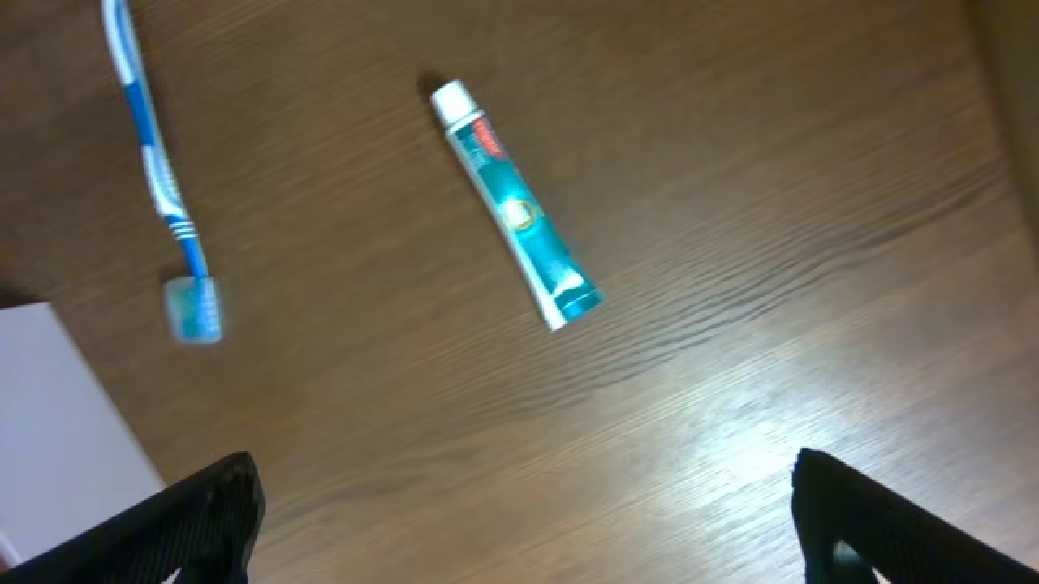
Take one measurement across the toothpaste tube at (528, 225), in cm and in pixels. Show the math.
Actual size ≈ 14.6 cm
Edge pixels: (452, 83), (578, 317)
Size in pixels = sqrt((578 - 452)^2 + (317 - 83)^2) = 266 px
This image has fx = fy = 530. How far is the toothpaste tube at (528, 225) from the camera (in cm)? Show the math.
Depth = focal length * actual size / size in pixels = 530 * 14.6 / 266 = 29.1 cm
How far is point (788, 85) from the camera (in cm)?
30.8
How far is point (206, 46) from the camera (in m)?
0.282
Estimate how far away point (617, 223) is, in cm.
31.1
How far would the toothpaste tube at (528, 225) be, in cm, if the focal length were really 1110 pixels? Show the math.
Depth = focal length * actual size / size in pixels = 1110 * 14.6 / 266 = 60.9 cm
